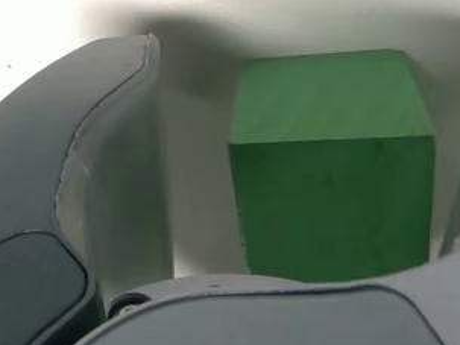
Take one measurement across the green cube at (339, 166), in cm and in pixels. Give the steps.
True span ≈ 3.9 cm
Edge pixels: (232, 174), (435, 160)
Apparent span = sqrt((435 - 232)^2 + (174 - 160)^2) = 203 px
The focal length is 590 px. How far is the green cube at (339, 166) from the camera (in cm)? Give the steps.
Distance = focal length * true span / apparent span = 590 * 3.9 / 203 = 11.3 cm
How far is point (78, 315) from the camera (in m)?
0.067
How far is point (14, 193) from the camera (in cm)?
8.2
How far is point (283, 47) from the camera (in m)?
0.150
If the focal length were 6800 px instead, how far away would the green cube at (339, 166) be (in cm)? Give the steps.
Distance = focal length * true span / apparent span = 6800 * 3.9 / 203 = 130.6 cm
